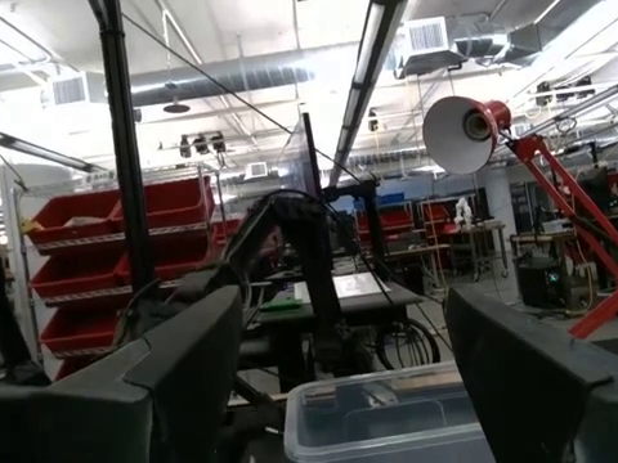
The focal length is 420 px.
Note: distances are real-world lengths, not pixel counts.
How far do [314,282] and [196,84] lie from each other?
310.4cm

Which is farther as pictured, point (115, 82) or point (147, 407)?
point (115, 82)

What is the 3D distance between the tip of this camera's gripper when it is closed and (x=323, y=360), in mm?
700

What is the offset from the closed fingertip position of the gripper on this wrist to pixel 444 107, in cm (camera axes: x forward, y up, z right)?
(56.5, 21.9, 20.9)

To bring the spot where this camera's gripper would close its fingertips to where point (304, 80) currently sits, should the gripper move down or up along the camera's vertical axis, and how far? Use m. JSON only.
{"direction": "up", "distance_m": 1.315}

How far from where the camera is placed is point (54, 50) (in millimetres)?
3194

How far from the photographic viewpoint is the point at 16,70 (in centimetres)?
328.2

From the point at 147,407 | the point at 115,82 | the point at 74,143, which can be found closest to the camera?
the point at 147,407

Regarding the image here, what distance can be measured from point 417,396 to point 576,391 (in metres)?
0.55

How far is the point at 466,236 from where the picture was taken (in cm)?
552.5

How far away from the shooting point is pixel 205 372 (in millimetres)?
78

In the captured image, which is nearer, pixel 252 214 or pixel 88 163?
pixel 252 214

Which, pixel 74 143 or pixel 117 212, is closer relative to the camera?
pixel 117 212

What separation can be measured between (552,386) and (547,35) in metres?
4.49

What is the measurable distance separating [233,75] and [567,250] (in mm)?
4245

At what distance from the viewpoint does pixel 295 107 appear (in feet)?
14.86

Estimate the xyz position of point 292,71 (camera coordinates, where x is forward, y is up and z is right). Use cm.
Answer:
(348.5, 134.1, -13.8)

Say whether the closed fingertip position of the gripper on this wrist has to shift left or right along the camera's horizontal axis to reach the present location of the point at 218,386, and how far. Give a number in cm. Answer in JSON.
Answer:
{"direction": "left", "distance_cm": 2.7}

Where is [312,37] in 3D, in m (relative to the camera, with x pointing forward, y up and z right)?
(3.539, 1.647, 0.024)

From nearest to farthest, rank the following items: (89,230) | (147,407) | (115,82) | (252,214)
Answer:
(147,407)
(252,214)
(115,82)
(89,230)

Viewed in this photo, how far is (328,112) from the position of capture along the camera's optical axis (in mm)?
4541

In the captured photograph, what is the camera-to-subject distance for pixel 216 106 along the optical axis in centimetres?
434.4

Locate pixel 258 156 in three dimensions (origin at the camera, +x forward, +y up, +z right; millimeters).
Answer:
(5183, 937, -638)

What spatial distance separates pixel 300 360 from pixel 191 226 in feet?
6.05

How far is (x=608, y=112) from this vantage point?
5.19 m

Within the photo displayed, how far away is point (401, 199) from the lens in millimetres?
5282

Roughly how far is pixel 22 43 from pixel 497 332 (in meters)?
3.96
